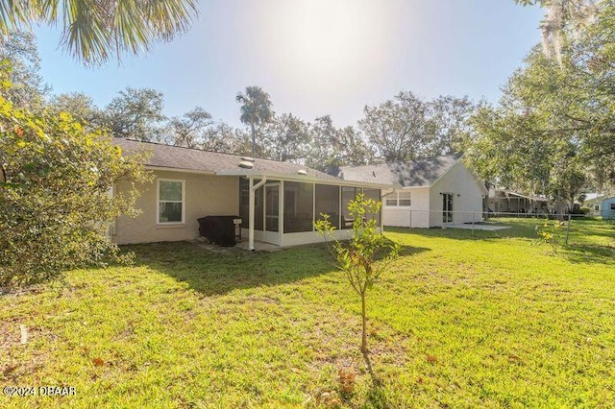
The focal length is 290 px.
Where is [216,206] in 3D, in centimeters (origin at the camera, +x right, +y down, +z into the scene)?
(-331, 9, 1076)

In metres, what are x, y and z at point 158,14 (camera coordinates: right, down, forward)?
(-1.63, -2.06, 3.21)

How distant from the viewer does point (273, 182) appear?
382 inches

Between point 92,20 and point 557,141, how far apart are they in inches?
592

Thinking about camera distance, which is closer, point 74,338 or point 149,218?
point 74,338

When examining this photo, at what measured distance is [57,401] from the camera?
232 centimetres

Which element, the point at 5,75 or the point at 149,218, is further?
the point at 149,218

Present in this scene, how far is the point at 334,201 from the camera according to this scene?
10.9 m

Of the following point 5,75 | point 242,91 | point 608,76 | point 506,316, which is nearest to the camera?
point 5,75

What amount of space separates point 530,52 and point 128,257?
1763 centimetres

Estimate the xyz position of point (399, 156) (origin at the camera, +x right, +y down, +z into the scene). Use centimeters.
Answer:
(997, -527, 3203)

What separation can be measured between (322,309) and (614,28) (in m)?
12.6

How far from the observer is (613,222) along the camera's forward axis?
2389 centimetres

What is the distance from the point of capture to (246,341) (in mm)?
3316

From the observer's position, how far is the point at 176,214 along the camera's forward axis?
388 inches

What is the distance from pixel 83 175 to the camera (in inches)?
103

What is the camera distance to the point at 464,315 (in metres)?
4.23

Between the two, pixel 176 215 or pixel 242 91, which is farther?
pixel 242 91

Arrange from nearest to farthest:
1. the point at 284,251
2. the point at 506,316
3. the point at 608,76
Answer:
the point at 506,316 < the point at 284,251 < the point at 608,76

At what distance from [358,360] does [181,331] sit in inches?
82.4

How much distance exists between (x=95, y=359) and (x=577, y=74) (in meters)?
16.1

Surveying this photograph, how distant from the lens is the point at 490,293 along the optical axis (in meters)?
5.25

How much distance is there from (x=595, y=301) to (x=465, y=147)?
1211 cm
